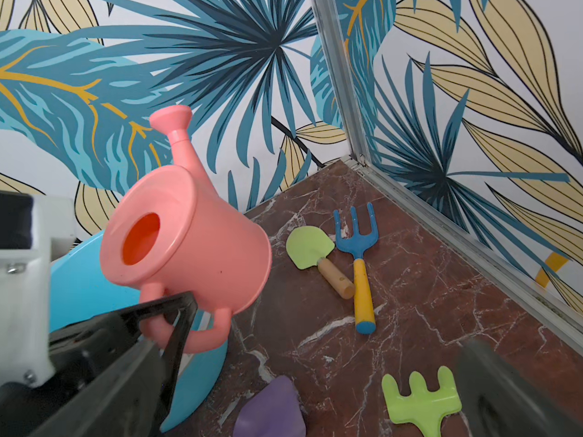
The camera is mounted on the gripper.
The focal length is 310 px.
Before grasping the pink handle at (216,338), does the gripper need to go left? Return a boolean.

true

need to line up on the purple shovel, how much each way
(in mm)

left: 46 mm / down: 298 mm

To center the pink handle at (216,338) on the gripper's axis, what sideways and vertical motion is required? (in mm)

left: 82 mm / down: 151 mm

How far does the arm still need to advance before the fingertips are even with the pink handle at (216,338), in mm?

roughly 122 mm

